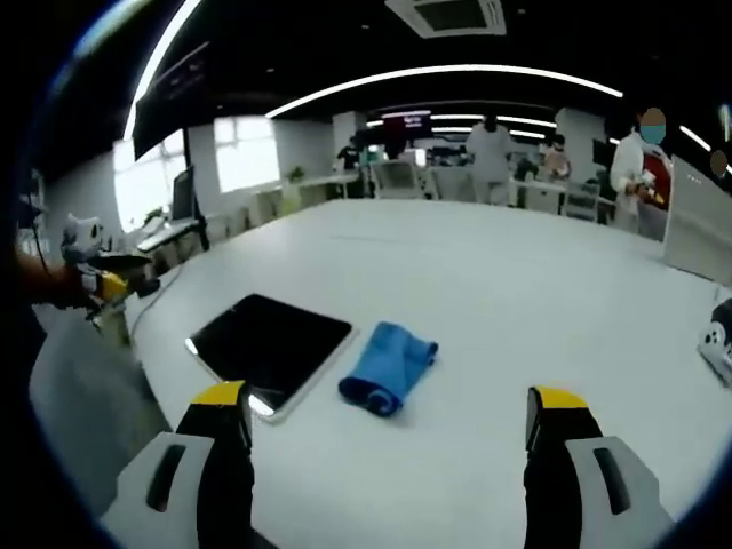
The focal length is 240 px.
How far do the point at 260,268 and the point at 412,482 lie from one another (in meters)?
0.53

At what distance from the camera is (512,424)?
160mm

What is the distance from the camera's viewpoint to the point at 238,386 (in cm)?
9.1

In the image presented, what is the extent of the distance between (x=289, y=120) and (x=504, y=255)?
20.979 feet

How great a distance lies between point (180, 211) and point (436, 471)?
1.20m

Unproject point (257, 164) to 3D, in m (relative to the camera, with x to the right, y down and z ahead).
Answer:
(-2.731, -2.592, 4.427)

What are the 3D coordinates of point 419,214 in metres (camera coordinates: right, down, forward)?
(0.141, -0.243, 0.859)

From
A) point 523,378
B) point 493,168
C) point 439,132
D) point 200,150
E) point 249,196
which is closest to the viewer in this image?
point 523,378

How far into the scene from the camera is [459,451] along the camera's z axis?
15.0 centimetres

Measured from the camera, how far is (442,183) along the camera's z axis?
180.4 centimetres

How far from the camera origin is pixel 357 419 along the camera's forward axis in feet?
0.61

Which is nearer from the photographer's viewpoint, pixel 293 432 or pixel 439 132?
pixel 293 432

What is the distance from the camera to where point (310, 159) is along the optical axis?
5597mm

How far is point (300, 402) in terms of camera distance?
20.4 cm

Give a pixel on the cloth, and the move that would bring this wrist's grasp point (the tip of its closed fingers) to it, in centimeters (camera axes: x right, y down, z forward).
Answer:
[389, 365], offset (-0.4, 2.0, 7.8)

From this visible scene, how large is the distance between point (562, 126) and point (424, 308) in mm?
6153

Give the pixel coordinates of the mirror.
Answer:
[270,345]

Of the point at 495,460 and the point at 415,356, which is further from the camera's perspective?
the point at 415,356

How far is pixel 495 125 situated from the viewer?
1852 mm
